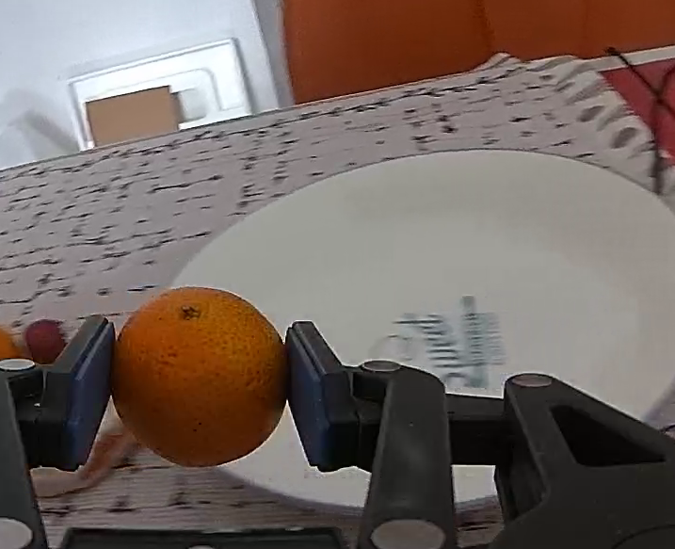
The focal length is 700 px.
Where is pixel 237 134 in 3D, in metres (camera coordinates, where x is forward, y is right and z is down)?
(0.522, -0.075, -0.106)

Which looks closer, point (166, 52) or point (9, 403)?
point (9, 403)

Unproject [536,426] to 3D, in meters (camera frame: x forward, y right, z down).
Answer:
(0.084, 0.025, 0.019)

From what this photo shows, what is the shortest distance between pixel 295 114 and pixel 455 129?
150 mm

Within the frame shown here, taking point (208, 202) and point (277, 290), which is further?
point (208, 202)

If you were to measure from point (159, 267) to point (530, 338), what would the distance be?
0.650ft

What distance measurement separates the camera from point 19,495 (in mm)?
63

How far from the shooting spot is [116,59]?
1.712 m

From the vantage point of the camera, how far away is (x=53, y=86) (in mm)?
1740

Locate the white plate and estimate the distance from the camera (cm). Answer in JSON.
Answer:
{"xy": [561, 241], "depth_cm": 28.9}

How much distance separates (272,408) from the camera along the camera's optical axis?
0.122 meters

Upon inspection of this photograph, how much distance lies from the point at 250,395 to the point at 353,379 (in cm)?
2.1

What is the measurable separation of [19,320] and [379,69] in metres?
0.499

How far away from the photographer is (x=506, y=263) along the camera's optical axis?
300 mm

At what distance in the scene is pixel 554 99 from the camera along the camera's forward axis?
441 mm

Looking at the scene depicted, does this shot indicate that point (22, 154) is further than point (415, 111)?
Yes

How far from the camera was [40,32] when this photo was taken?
1.659 m

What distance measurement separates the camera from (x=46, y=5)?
1623 millimetres
